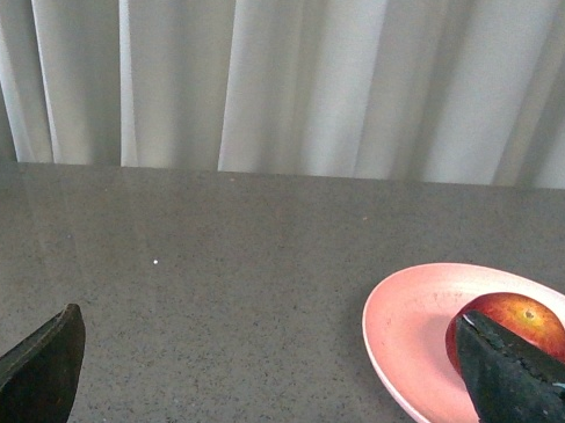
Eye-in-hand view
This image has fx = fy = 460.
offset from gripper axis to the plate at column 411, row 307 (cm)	right: 17.6, then down: 22.6
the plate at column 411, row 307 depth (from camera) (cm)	45.3
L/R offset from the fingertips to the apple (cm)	right: 21.8
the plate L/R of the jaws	right
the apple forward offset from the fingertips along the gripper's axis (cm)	18.4
